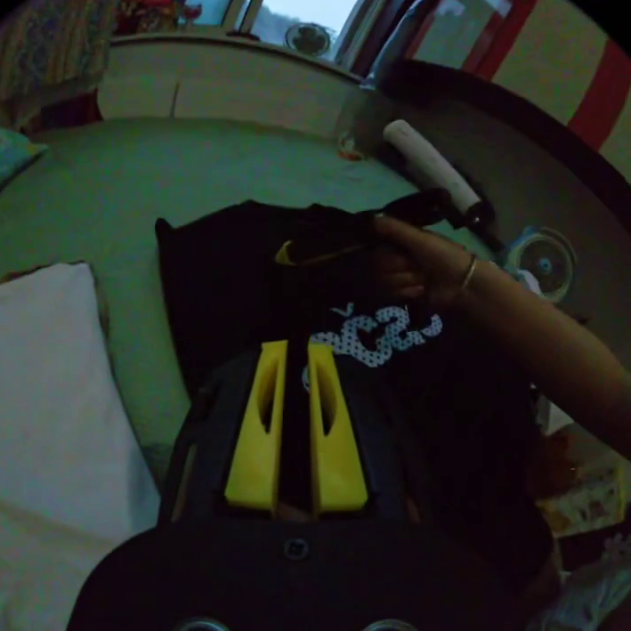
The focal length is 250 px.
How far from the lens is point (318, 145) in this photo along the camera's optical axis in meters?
1.924

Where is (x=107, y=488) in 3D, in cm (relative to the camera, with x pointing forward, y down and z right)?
(17.5, 18.6, -24.1)

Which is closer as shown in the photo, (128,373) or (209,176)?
(128,373)

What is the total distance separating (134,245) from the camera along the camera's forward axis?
1.674 feet

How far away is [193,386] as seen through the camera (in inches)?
13.90

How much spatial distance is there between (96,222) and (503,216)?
9.616ft

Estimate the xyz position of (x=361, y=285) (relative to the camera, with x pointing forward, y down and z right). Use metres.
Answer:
(0.684, -0.085, 0.126)

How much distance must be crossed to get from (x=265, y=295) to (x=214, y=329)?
0.143 metres

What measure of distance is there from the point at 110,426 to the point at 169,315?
228mm

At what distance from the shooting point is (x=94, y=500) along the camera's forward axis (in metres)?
0.156

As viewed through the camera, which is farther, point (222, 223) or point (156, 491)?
point (222, 223)

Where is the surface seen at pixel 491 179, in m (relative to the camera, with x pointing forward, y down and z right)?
(1.990, -1.435, 1.744)

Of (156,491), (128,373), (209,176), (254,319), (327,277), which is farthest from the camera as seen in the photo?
(209,176)

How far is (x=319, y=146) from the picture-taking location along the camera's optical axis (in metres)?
1.902

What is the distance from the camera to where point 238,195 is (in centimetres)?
85.1

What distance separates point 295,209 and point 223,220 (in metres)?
0.261

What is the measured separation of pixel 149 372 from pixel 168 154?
1165mm

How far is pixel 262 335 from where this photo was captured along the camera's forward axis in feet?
1.546

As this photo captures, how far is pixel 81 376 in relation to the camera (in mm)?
237

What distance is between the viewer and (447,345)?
687mm

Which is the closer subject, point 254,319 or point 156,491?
point 156,491

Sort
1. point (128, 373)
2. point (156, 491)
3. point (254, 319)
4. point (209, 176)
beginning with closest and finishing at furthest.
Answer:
point (156, 491) < point (128, 373) < point (254, 319) < point (209, 176)

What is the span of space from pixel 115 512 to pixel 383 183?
2.112 meters
